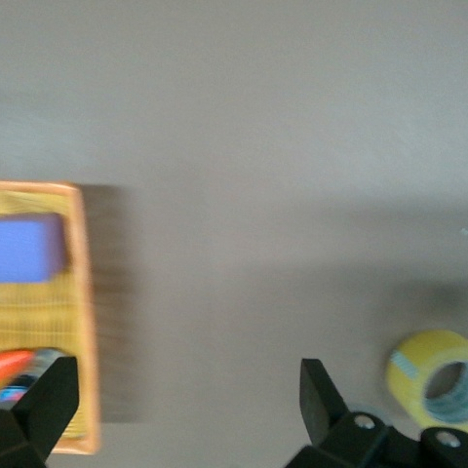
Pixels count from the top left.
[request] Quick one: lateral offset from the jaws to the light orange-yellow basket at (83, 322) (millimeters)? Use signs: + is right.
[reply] -115
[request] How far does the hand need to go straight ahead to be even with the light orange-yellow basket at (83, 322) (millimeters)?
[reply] 198
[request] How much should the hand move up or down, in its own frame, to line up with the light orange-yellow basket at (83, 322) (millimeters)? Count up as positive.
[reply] -37
